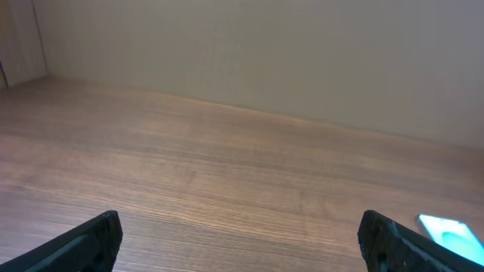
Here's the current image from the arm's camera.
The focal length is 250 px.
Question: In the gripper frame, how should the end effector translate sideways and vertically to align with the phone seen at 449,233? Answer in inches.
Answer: The gripper should go 11.5 inches to the right and 7.9 inches down.

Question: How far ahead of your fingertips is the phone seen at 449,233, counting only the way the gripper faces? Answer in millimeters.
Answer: It's 177 millimeters.

